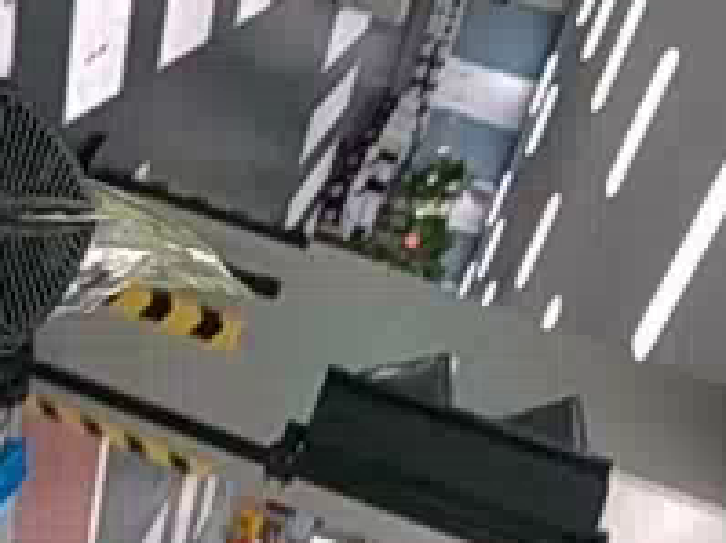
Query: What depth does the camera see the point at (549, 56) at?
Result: ~14.06 meters.
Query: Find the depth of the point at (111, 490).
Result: ~4.88 meters.
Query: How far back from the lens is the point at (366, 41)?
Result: ~8.69 meters.
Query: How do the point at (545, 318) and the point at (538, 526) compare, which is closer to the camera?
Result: The point at (538, 526).
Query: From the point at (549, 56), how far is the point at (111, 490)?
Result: ~11.62 meters.
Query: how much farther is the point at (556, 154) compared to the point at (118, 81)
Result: ~7.04 meters.
